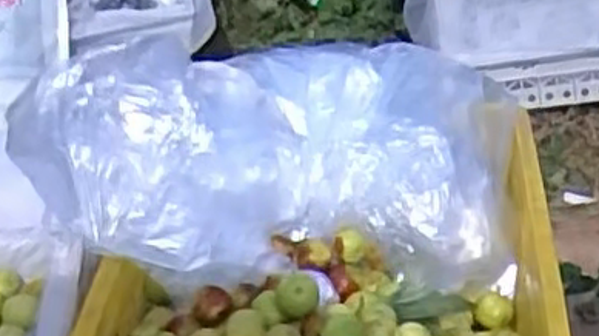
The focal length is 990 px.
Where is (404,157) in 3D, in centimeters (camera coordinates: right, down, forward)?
(9.1, -0.9, 86.3)

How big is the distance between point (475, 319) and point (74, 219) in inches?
14.04

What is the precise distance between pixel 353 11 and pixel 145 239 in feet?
3.93

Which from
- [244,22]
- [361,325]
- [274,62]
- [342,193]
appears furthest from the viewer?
[244,22]

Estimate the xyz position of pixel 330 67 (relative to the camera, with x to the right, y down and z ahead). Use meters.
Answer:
(0.032, -0.105, 1.029)

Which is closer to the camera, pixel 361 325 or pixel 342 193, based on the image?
pixel 361 325

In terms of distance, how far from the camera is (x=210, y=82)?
3.083 feet

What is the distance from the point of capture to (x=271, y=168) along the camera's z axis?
34.72 inches

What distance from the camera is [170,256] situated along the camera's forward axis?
32.06 inches

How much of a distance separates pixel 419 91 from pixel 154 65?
25.7 centimetres

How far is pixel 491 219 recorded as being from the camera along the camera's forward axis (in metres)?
0.91

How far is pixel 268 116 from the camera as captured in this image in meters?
0.94

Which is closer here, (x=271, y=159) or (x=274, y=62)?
(x=271, y=159)

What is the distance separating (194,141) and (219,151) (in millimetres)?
24

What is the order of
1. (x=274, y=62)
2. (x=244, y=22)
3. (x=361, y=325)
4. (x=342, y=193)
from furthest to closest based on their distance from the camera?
(x=244, y=22) > (x=274, y=62) > (x=342, y=193) > (x=361, y=325)

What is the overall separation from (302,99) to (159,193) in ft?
0.69

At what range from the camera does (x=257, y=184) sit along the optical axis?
882mm

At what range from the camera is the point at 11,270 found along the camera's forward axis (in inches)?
35.86

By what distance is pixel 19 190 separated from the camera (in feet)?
3.65

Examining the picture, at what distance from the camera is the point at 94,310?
31.82 inches

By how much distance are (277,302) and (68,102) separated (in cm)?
25.0

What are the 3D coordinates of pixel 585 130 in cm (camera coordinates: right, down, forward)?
(42.7, -5.6, 147.1)
